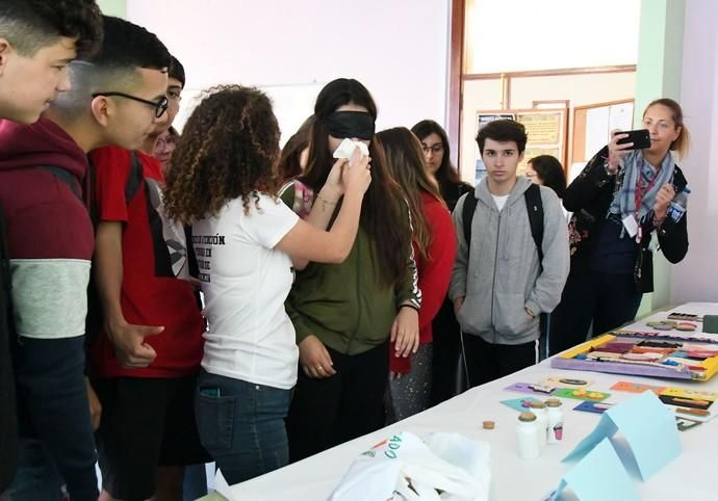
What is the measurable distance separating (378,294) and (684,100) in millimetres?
2414

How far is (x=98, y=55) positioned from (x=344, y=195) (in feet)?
2.03

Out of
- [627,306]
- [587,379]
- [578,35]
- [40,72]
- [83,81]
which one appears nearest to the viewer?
[40,72]

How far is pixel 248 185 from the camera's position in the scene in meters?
1.44

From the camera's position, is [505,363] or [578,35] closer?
[505,363]

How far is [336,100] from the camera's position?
5.81 ft

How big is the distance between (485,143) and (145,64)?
1.52 m

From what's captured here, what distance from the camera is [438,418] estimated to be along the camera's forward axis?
1452mm

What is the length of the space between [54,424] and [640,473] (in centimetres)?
93

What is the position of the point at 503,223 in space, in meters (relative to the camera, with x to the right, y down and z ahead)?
(0.50, -0.09, 2.42)

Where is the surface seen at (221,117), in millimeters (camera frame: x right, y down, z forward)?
(-288, -277, 1458)

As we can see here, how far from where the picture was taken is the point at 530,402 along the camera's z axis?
146 centimetres

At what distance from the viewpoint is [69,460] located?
1.06m

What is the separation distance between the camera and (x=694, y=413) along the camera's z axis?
1.50 m

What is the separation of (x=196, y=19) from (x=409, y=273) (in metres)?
3.63

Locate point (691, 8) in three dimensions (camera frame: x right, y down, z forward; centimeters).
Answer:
(161, -117, 337)

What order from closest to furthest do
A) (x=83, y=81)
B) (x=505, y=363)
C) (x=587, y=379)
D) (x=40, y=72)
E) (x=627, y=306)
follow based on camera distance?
1. (x=40, y=72)
2. (x=83, y=81)
3. (x=587, y=379)
4. (x=505, y=363)
5. (x=627, y=306)

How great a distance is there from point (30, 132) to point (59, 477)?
59 centimetres

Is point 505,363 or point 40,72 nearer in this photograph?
point 40,72

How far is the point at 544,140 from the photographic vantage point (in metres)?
4.00

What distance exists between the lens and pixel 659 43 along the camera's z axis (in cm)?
322

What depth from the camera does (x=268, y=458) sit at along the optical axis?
1.43 m
